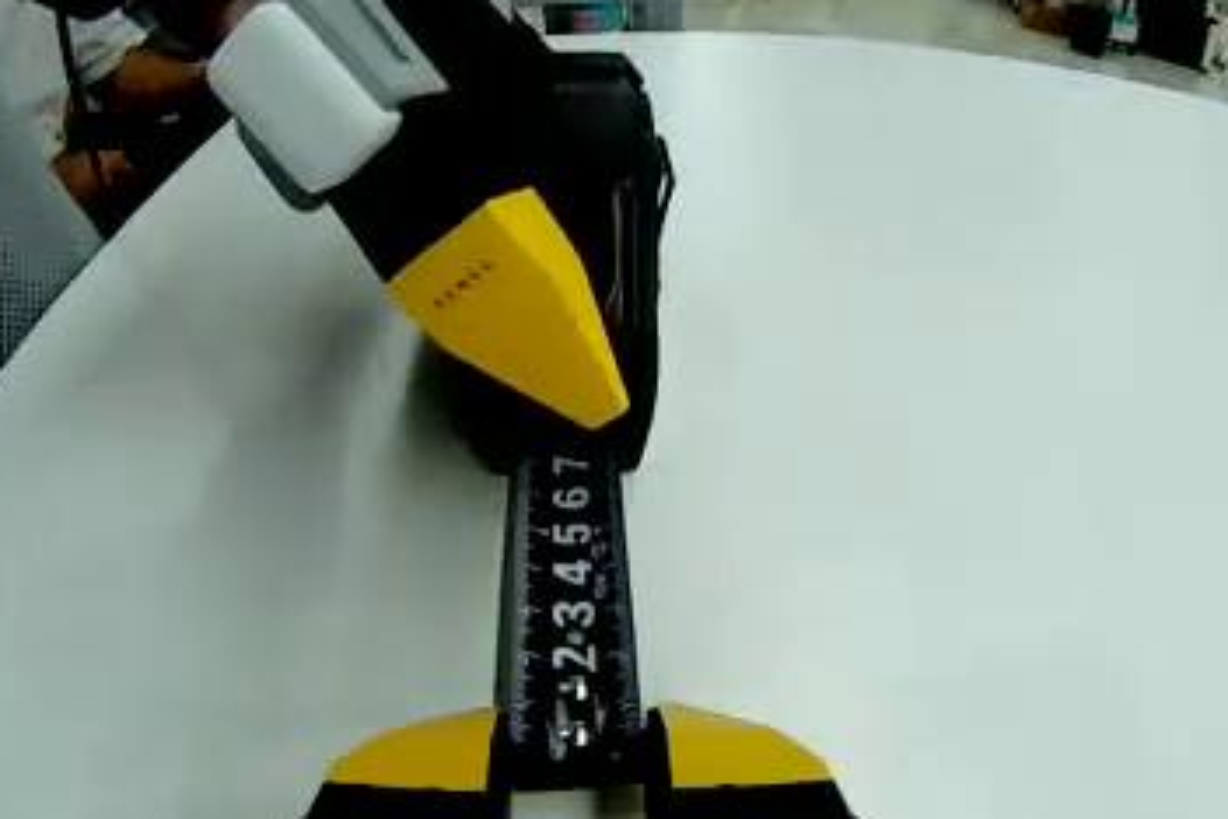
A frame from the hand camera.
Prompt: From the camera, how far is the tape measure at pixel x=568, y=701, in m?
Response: 0.113 meters, roughly.

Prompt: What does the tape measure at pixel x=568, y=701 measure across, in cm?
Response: Something like 2.3 centimeters.

